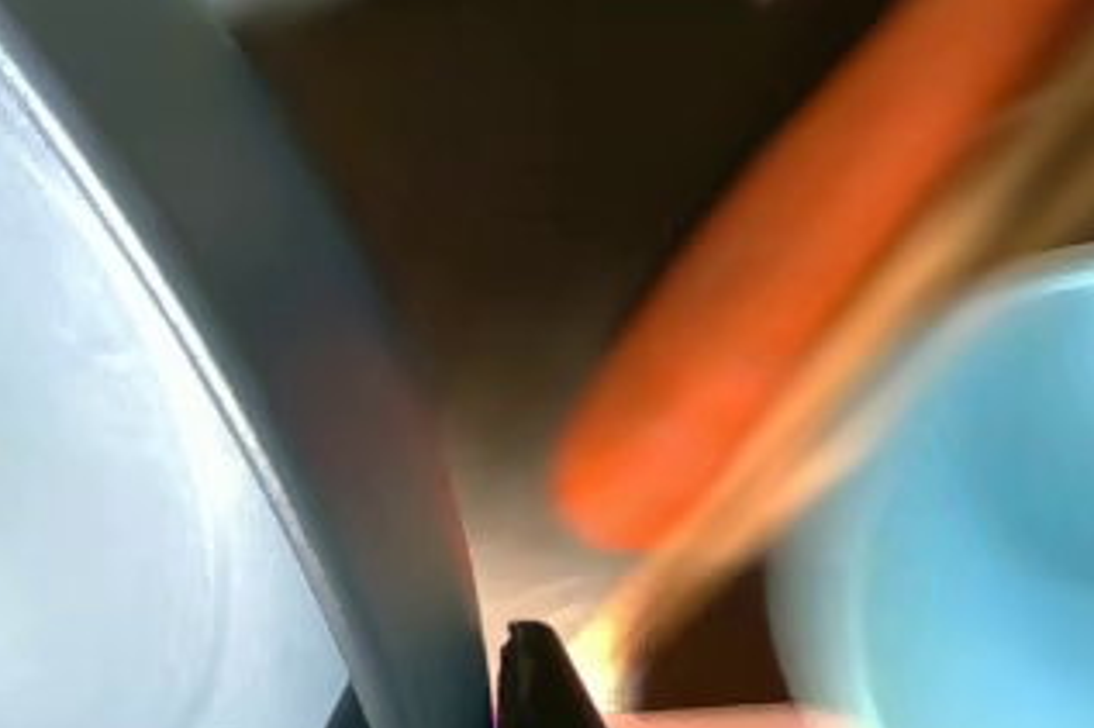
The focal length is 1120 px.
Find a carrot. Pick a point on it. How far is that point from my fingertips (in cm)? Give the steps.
Where the fingertips would meet: pixel (476, 719), depth ≈ 9.5 cm
Carrot: pixel (961, 50), depth ≈ 16.8 cm
Forward = object depth - fingertip depth = 16.8 - 9.5 = 7.3 cm
Right of the fingertips ≈ 7.3 cm
Down from the fingertips ≈ -7.4 cm
Straight-line distance = √(forward² + right² + down²) = √(7.3² + 7.3² + (-7.4)²) = 12.7 cm
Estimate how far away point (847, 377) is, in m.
0.185
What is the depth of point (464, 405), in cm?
23.2
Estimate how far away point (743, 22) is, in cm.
20.0
